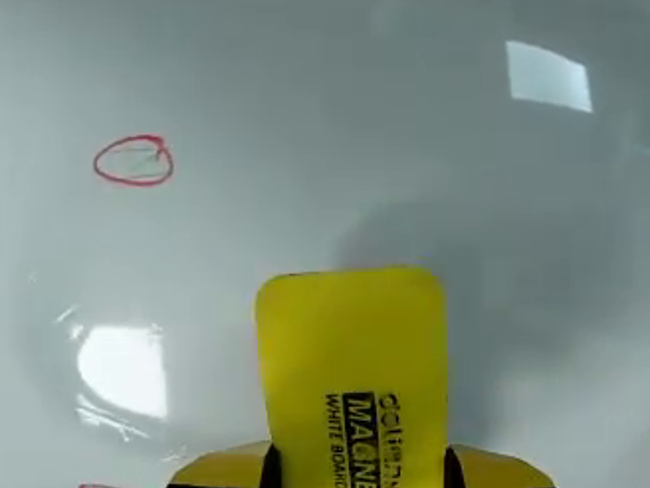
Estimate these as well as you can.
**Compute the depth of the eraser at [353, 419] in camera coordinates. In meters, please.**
about 0.092 m

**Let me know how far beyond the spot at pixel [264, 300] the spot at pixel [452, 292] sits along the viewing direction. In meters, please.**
about 0.072 m

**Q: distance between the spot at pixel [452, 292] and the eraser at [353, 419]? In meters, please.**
about 0.093 m

